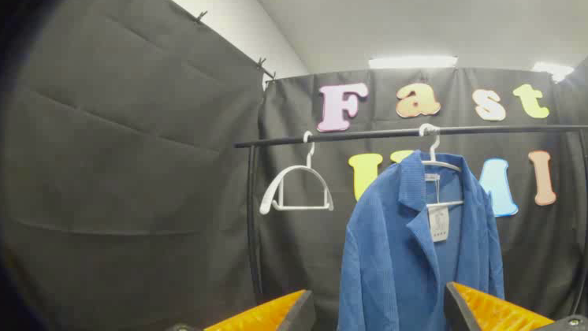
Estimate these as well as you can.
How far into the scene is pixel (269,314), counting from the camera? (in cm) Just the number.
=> 11.4
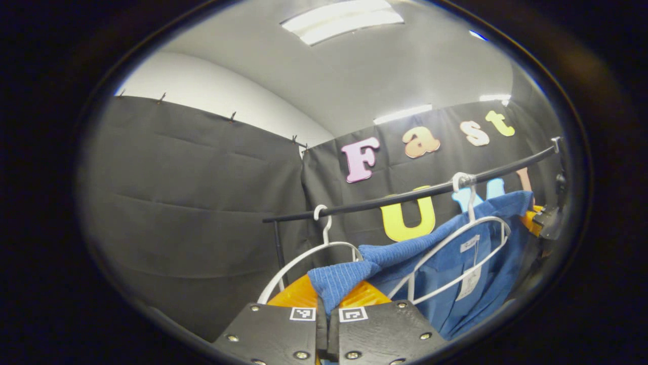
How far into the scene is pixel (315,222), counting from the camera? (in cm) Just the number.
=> 108.0
